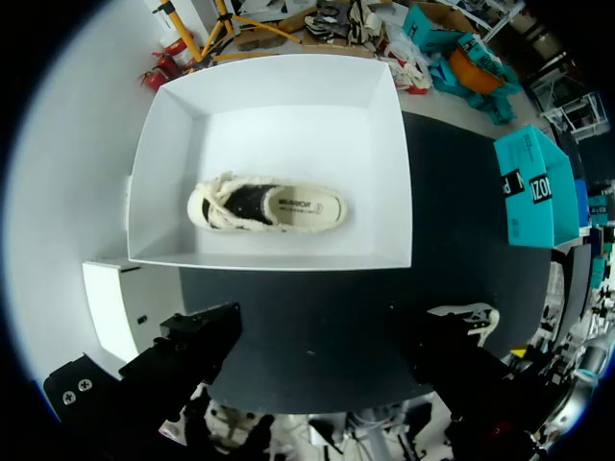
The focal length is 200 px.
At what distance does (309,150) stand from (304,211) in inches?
4.65

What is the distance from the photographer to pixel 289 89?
11.35 inches

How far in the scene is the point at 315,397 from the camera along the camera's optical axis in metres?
0.348

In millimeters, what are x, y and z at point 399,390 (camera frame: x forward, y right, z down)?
(350, 205, 368)

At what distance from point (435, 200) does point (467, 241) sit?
4.85 inches

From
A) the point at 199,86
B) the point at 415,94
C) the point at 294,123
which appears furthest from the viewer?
the point at 415,94

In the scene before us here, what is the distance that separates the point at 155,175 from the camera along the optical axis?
256 millimetres

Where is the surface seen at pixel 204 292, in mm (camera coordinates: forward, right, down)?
(341, -211, 108)

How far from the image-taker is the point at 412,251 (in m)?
0.347

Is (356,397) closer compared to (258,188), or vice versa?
(258,188)

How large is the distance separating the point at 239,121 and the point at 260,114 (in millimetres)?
44

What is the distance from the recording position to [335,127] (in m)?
0.341

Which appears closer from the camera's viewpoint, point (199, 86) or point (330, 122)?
point (199, 86)

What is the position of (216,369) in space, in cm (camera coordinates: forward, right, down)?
(6.9, -4.3, 6.0)

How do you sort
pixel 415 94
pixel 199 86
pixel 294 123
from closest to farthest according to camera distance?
1. pixel 199 86
2. pixel 294 123
3. pixel 415 94

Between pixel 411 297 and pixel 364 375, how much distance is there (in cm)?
19.4

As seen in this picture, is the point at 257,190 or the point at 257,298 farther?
the point at 257,298

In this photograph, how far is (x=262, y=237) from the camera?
0.342 meters

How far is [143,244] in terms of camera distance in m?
0.241

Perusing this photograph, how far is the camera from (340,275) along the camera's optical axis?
345 mm

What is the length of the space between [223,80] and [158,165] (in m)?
0.182

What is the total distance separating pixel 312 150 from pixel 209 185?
0.618ft

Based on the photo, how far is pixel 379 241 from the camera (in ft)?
1.021
